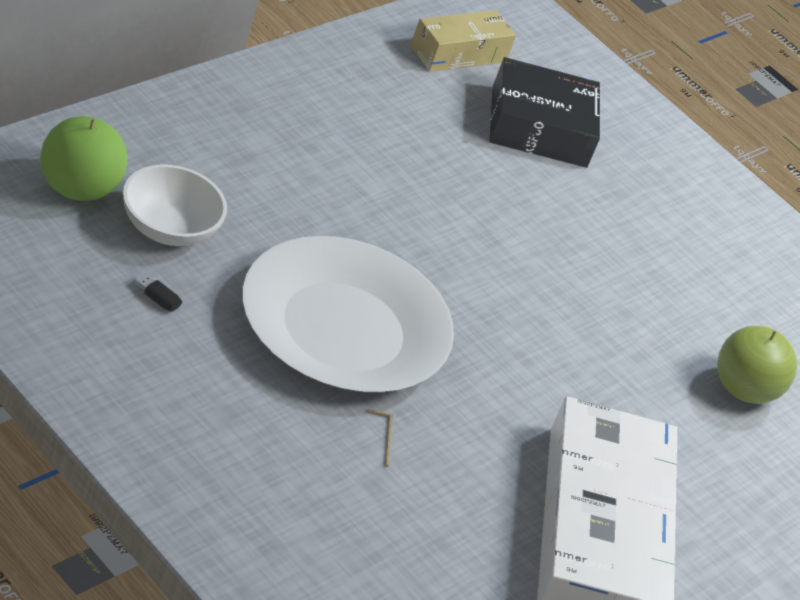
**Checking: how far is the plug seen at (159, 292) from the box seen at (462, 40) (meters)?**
The distance is about 0.46 m.

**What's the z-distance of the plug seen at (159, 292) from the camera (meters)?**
Approximately 1.78 m.

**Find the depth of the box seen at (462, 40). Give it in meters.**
2.09 m, roughly.

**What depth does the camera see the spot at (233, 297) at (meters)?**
I'd estimate 1.81 m.

